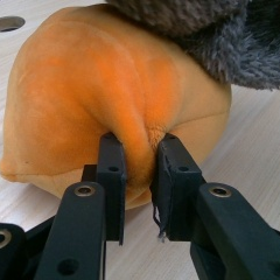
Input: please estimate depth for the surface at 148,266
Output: 5.7 in
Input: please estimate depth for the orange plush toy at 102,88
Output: 3.5 in
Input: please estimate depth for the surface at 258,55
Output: 5.3 in
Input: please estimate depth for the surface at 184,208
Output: 3.2 in
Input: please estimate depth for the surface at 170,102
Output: 3.8 in
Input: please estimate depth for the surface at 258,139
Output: 8.7 in
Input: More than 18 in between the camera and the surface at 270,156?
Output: no
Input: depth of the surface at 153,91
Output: 3.7 in
